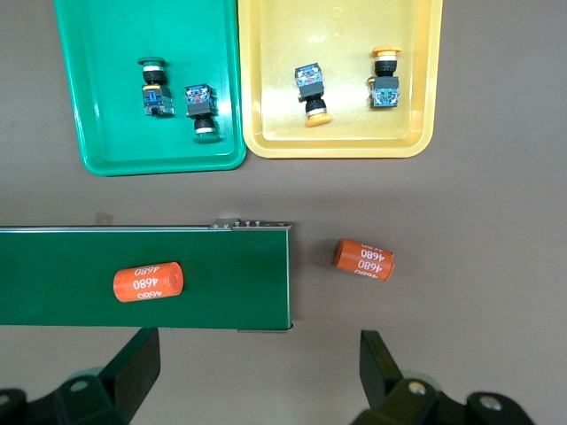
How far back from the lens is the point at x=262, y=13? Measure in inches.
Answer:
18.9 in
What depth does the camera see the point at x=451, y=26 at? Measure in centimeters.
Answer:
46.7 cm
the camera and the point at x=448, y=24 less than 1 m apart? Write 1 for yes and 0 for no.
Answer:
1
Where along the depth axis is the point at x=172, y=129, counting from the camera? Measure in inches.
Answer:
20.6 in
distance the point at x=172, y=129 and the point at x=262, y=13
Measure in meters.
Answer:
0.213 m
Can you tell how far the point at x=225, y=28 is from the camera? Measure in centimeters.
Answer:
48.4 cm
